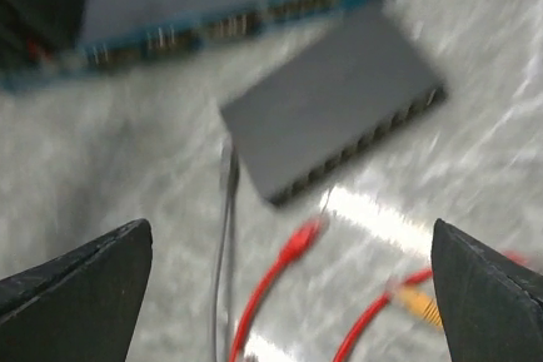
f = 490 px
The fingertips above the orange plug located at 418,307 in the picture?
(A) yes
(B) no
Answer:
A
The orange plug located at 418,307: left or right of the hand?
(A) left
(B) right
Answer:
B
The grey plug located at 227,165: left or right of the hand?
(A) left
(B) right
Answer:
A
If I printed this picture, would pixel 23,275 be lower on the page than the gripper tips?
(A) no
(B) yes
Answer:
B
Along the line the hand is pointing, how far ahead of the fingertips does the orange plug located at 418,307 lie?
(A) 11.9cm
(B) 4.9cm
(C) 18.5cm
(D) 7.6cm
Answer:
B
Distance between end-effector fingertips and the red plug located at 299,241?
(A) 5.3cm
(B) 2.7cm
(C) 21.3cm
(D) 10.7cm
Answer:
C
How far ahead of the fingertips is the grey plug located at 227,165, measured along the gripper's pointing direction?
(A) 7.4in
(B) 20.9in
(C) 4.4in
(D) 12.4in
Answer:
A
